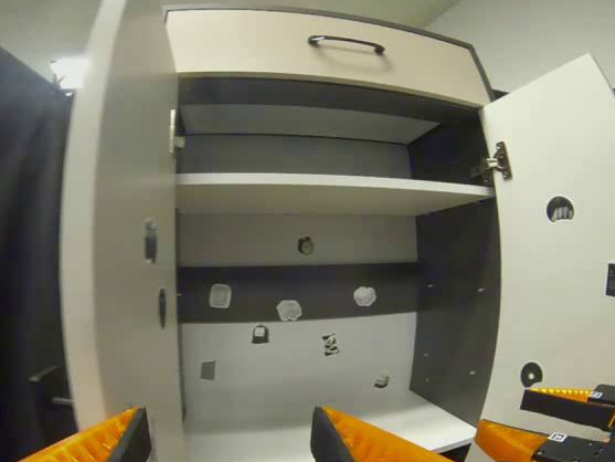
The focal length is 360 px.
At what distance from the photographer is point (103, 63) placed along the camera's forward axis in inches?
5.10

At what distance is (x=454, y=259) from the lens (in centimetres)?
60.3

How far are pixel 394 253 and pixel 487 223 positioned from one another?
235 millimetres

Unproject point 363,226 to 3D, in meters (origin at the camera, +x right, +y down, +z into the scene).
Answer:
(0.114, -0.012, 0.706)

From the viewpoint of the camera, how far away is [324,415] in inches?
5.08

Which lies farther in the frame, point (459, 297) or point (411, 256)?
point (411, 256)

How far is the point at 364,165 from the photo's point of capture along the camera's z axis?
2.316 feet

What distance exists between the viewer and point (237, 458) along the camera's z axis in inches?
16.26

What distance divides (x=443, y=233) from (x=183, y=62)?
53.8 centimetres

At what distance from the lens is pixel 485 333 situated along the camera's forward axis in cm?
49.9

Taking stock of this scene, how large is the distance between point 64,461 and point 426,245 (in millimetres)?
707

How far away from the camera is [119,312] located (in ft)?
0.483

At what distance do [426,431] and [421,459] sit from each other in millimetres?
524

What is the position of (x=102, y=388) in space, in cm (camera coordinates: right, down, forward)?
(-8.0, 7.3, 11.1)

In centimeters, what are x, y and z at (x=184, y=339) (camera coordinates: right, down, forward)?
(-22.8, 23.6, 61.2)

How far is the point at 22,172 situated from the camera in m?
0.662

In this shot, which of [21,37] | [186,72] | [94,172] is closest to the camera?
[94,172]

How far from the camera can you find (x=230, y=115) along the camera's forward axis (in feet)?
1.808

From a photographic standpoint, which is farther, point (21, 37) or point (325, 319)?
point (21, 37)

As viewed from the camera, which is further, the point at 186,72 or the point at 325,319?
the point at 325,319

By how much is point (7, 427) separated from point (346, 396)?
2.620 ft

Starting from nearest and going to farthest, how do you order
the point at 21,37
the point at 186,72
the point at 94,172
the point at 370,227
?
the point at 94,172, the point at 186,72, the point at 370,227, the point at 21,37

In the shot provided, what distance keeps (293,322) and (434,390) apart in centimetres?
33.3
